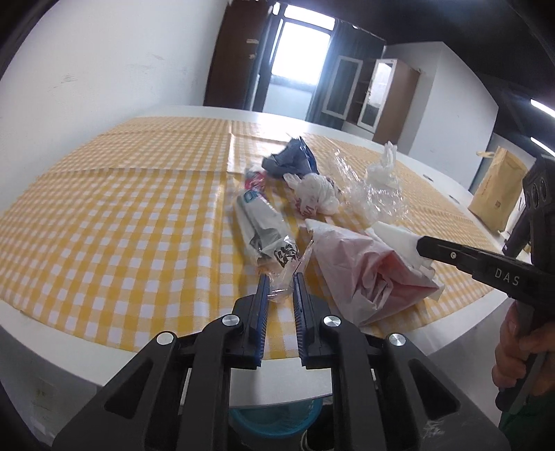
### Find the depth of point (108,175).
That's 24.1 cm.

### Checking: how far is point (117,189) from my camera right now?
Roughly 22.1 cm from the viewpoint.

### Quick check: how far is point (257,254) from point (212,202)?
Around 10.9 cm.

